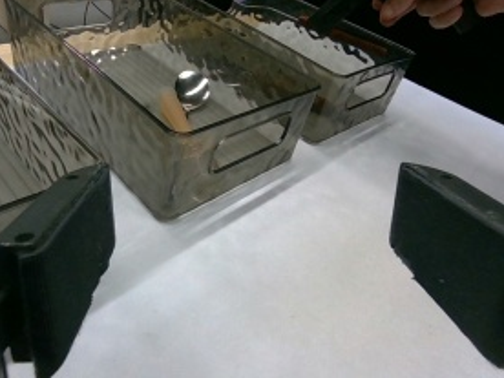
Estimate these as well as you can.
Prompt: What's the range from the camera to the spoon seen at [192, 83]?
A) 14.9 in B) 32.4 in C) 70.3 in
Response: A) 14.9 in

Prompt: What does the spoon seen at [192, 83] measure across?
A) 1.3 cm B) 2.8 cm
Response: B) 2.8 cm

